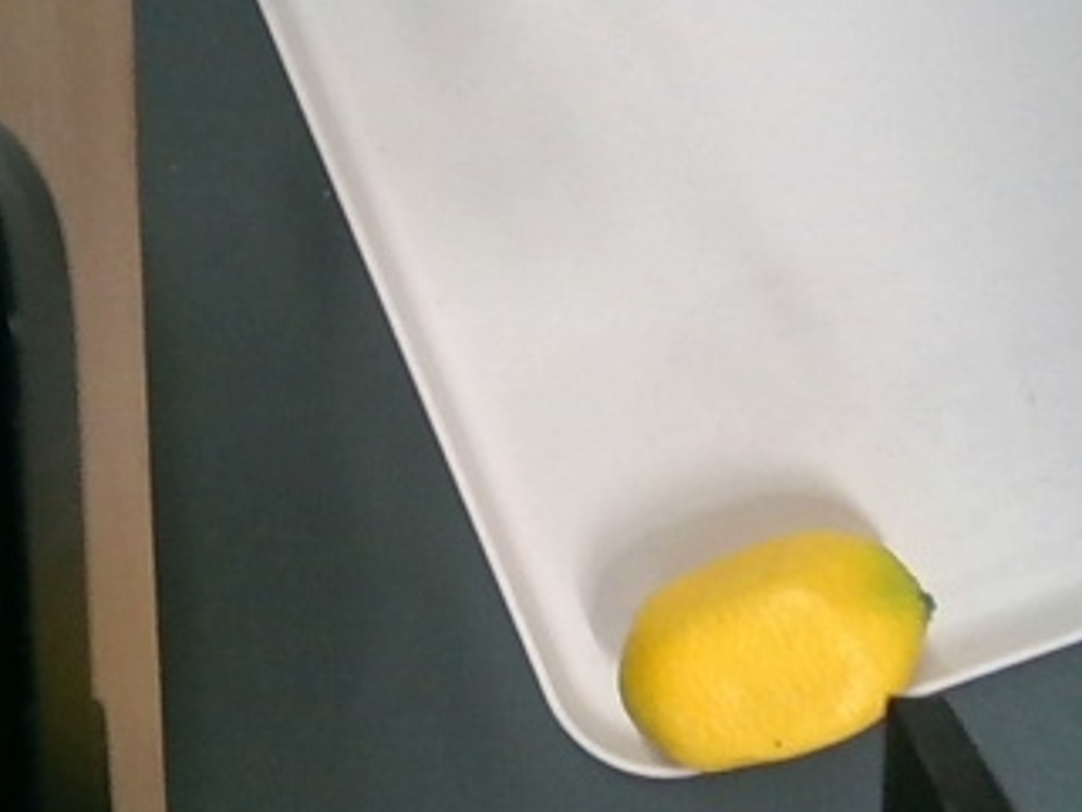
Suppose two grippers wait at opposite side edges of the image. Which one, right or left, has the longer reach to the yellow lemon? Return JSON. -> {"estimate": "left"}
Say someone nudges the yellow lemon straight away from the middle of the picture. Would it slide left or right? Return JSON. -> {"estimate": "right"}
